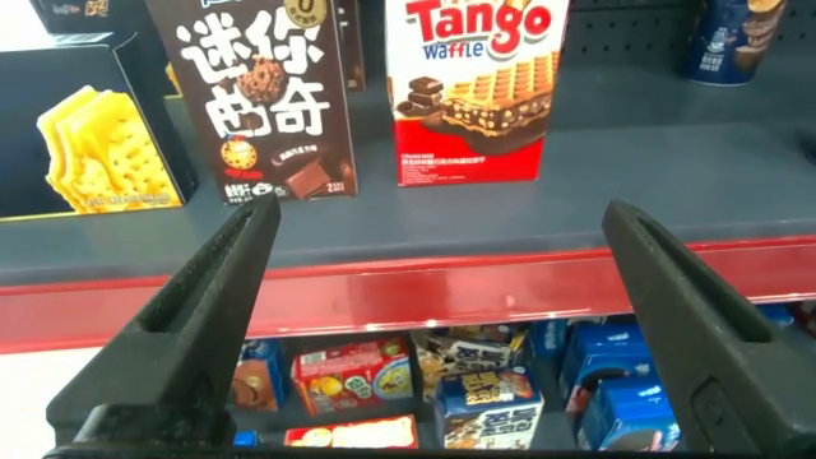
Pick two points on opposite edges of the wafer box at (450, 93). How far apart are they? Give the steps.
Physical size ~ 10.0 cm
Edge pixels: (389, 93), (553, 93)
Size in the image = 553 - 389 = 164 px
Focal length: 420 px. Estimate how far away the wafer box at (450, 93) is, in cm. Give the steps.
Depth = focal length * physical size / size in the image = 420 * 10.0 / 164 = 25.6 cm
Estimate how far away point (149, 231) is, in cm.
26.8
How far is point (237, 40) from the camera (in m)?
0.215
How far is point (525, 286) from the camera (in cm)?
24.3
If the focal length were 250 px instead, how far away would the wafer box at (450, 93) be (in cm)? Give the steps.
Depth = focal length * physical size / size in the image = 250 * 10.0 / 164 = 15.2 cm
